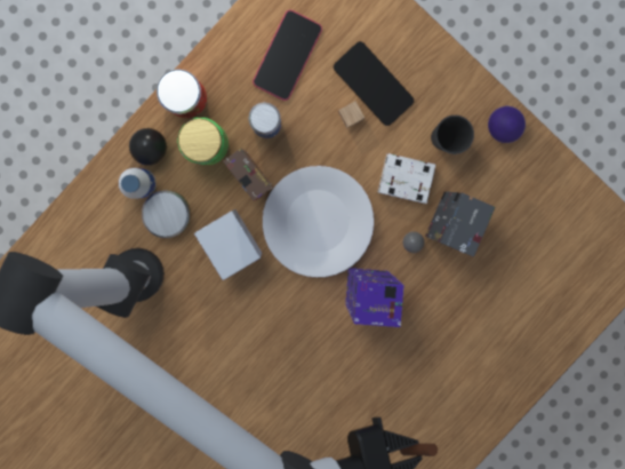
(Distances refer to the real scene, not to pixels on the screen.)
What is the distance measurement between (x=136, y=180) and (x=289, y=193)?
0.914ft

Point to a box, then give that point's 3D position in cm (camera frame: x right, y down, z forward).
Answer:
[248, 174], at (-10.3, -9.7, 129.3)

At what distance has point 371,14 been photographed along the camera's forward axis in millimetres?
1455

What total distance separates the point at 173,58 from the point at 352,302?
3.694 feet

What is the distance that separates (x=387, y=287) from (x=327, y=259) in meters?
0.214

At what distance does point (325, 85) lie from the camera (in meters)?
1.461

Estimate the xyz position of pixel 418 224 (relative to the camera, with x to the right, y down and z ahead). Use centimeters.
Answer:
(19.7, -1.8, 148.4)

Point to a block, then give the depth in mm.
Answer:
[351,114], 1432 mm

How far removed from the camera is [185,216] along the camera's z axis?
1.435 meters

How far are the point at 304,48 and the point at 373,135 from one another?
7.88 inches

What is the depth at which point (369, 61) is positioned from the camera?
1452mm

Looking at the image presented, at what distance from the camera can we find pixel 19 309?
0.978 meters

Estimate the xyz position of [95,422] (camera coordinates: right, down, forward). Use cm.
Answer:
(-40.0, 34.7, 149.1)

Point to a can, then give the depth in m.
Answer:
[166, 214], 1.434 m

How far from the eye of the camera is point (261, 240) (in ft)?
4.846

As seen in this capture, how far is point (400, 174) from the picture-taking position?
1450mm

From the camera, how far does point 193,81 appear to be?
52.95 inches
